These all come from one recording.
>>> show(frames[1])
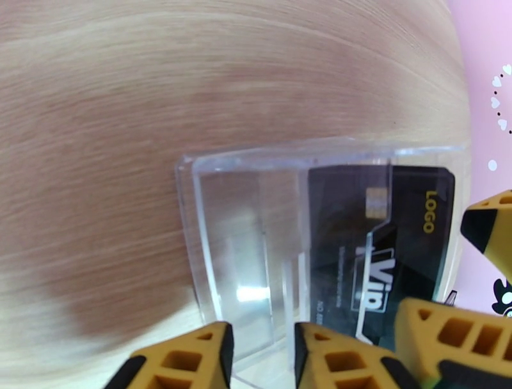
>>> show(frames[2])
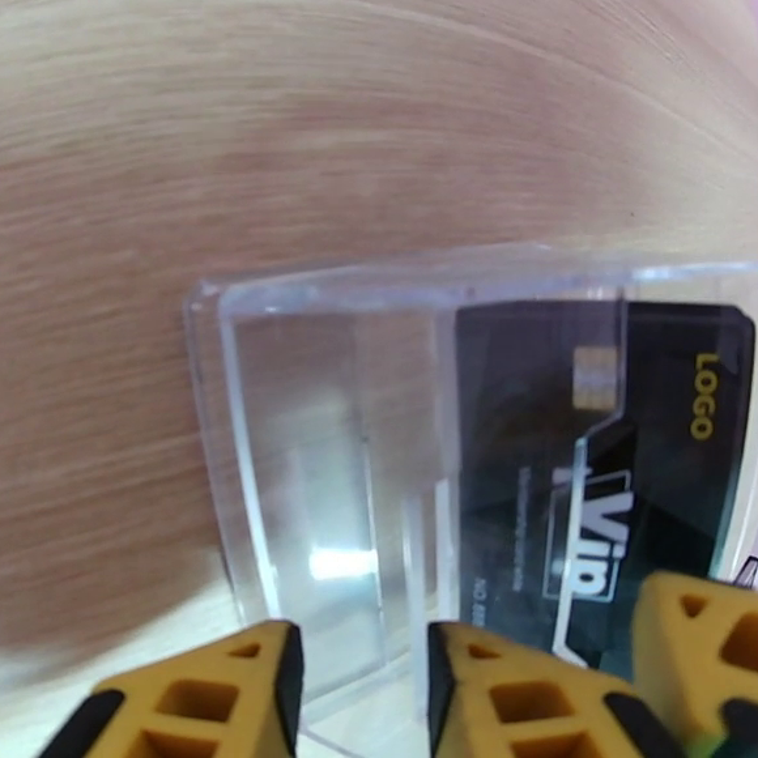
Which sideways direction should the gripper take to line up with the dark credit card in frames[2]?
Right.

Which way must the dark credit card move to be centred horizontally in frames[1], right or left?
Left.

